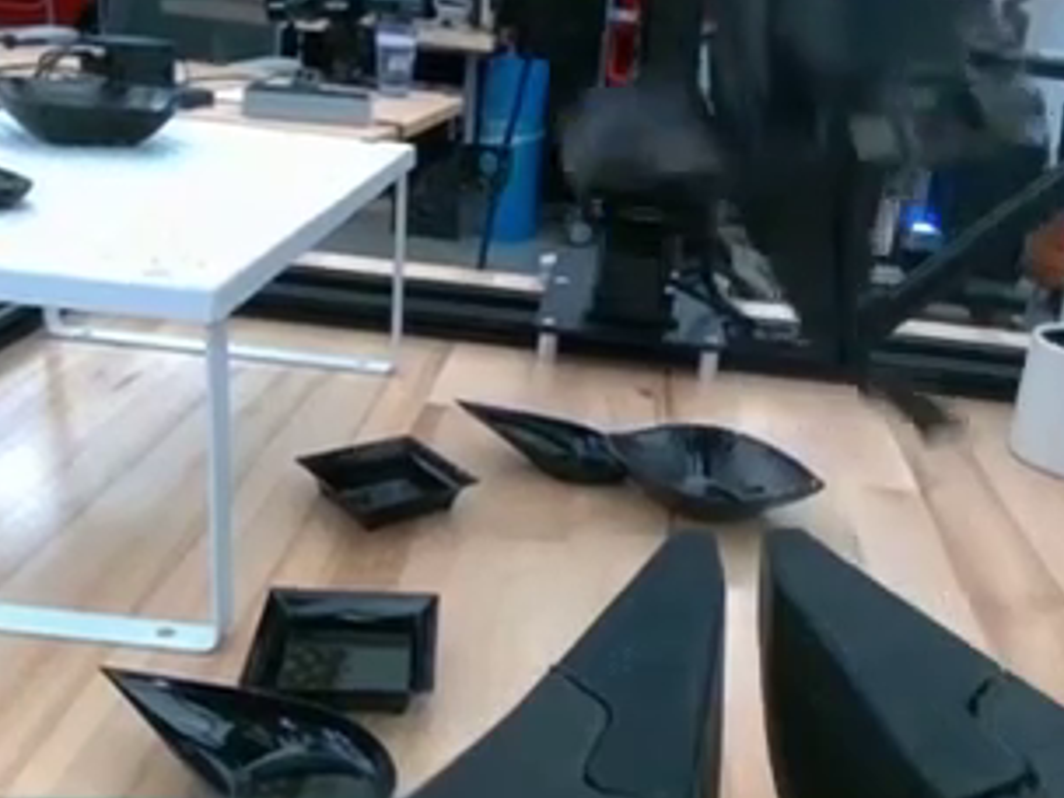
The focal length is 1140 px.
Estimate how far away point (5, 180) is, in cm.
41.9
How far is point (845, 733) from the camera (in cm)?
7.7
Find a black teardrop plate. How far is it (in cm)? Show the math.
Position in the image: (568, 449)
Opposite edges: (479, 422), (626, 471)
Apparent span = √((626 − 479)² + (471 − 422)²) = 155 px
Real span ≈ 8.2 cm
Depth = focal length × real span ÷ apparent span = 1140 × 8.2 ÷ 155 = 60.3 cm
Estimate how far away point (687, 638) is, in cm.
8.0
